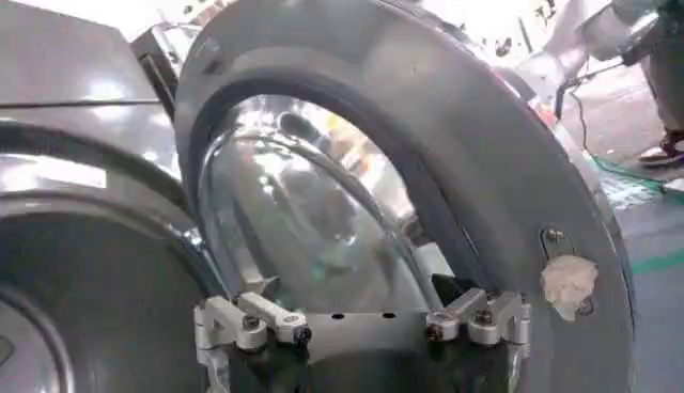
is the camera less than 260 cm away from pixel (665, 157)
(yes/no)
yes
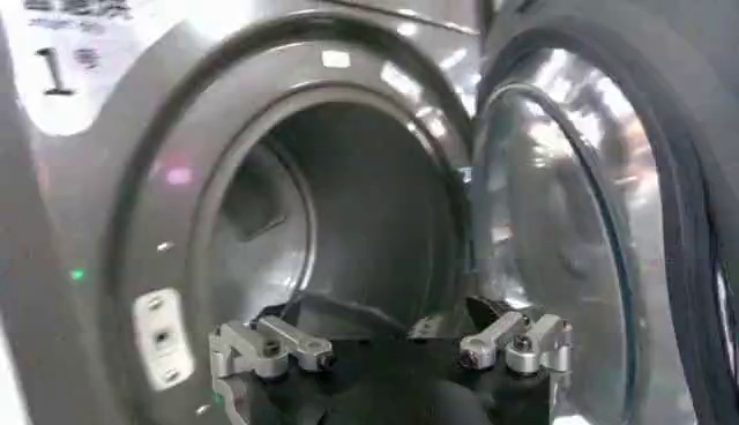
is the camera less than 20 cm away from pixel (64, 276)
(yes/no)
no
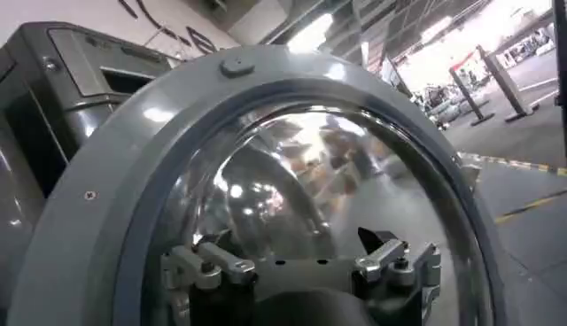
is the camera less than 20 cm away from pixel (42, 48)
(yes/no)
no
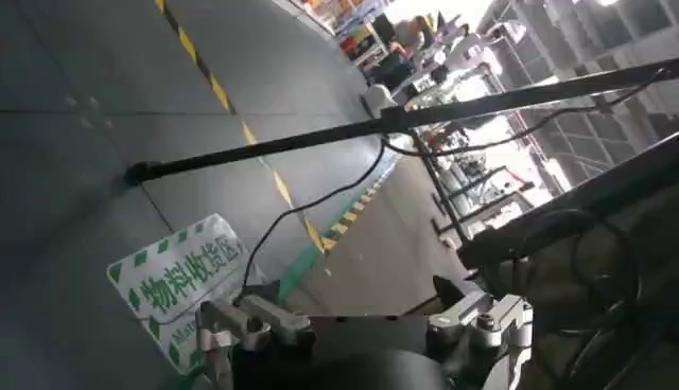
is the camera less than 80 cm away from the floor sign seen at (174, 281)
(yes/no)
yes
